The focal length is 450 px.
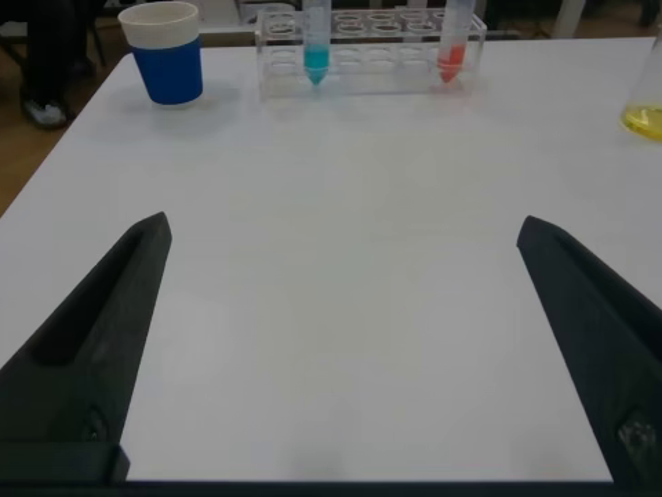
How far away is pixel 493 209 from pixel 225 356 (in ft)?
0.770

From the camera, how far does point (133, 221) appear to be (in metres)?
0.340

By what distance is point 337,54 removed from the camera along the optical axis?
1.703 feet

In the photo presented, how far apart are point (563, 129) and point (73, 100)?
229.9 centimetres

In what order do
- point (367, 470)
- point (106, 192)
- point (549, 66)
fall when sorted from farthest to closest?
point (549, 66) → point (106, 192) → point (367, 470)

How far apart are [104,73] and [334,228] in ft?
8.207

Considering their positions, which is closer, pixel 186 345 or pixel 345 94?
pixel 186 345

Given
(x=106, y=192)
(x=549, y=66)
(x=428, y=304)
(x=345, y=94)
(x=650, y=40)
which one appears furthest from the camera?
(x=650, y=40)

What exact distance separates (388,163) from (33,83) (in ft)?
6.652

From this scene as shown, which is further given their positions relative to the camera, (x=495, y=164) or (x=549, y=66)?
(x=549, y=66)

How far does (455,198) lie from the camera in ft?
1.209

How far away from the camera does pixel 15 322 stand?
0.884 feet

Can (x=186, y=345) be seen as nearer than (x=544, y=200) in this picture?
Yes

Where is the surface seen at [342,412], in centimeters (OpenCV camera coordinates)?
(0.6, 8.6, 23.5)

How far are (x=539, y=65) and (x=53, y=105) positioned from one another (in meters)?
1.987

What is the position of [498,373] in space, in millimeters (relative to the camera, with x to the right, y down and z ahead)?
(93, 70, 254)

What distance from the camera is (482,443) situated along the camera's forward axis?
0.738 ft

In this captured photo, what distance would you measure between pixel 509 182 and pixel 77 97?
2338mm

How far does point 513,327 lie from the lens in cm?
27.6

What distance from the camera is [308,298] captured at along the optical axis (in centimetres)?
28.9

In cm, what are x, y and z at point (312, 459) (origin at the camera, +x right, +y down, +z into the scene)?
(-0.9, 10.3, 21.7)

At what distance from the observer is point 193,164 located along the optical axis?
1.299 feet

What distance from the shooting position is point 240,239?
0.327 metres
